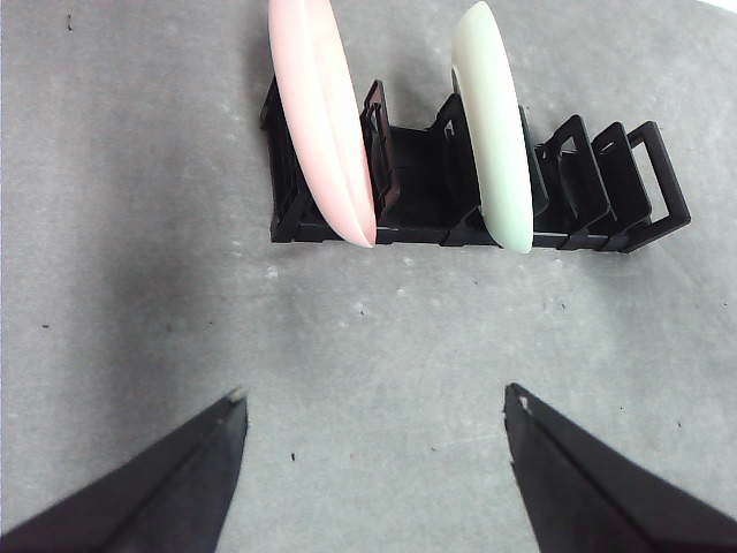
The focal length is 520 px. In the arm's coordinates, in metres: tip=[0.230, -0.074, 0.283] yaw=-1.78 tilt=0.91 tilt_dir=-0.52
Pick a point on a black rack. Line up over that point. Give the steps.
Black rack: at (590, 195)
Where the gripper would land: (229, 503)
Error right in the picture: about 0.291 m
Error up in the picture: about 0.272 m
Picture right, in the arm's axes = (cos(yaw), sin(yaw)) = (cos(-1.78), sin(-1.78)) = (-0.208, -0.978)
Picture up, in the arm's axes = (-sin(yaw), cos(yaw)) = (0.978, -0.208)
Move = error right * picture right + error up * picture up = 0.291 * (-0.208, -0.978) + 0.272 * (0.978, -0.208) = (0.205, -0.341) m
Target = tip + move = (0.230, -0.074) + (0.205, -0.341) = (0.435, -0.415) m
Distance to move = sqrt(0.205^2 + (-0.341)^2) = 0.398 m
Lined up before the move (within 0.02 m)? 0.398 >= 0.02, so no
